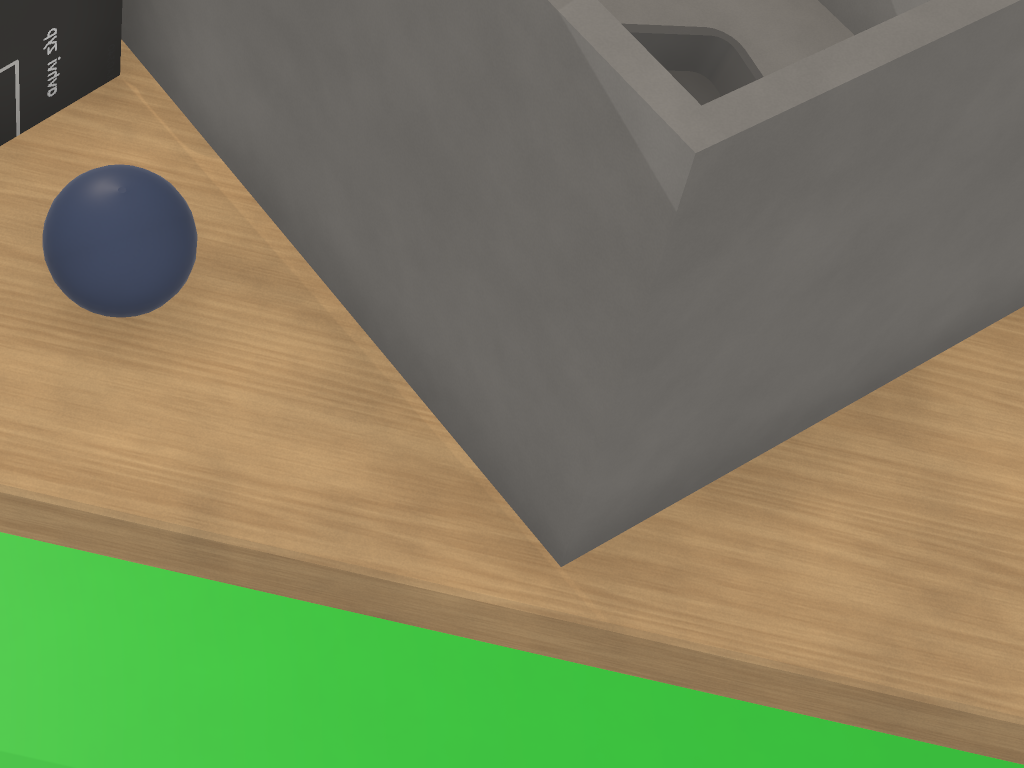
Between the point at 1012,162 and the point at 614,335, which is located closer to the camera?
the point at 614,335

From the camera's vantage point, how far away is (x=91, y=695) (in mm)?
1694

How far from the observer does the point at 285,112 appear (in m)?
0.847

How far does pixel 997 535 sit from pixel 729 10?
28.3 cm

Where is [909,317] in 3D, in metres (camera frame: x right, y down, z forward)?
(0.150, -0.025, 0.856)

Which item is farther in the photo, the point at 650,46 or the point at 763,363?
the point at 650,46

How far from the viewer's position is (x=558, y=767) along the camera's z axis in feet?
5.642

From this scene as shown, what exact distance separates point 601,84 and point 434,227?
0.136m

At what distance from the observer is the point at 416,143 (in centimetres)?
77.5

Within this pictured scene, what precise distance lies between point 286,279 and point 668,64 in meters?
0.199

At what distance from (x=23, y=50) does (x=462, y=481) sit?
0.237 m

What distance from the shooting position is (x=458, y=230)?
77.7 cm

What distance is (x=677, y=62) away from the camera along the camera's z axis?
0.962 meters

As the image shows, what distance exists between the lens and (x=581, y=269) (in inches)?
28.42

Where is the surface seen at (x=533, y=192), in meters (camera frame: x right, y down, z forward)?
(0.007, -0.061, 0.726)

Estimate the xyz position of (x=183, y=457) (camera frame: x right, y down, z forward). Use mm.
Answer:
(-119, 27, 821)

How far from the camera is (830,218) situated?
0.740 metres

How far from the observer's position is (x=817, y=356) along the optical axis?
32.48 inches

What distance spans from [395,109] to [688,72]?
0.228 metres

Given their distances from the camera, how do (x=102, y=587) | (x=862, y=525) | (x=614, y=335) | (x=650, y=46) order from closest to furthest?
(x=614, y=335) → (x=862, y=525) → (x=650, y=46) → (x=102, y=587)

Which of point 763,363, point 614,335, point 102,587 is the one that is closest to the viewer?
point 614,335

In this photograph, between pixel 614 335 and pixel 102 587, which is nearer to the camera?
pixel 614 335

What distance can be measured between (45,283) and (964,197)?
1.126 feet
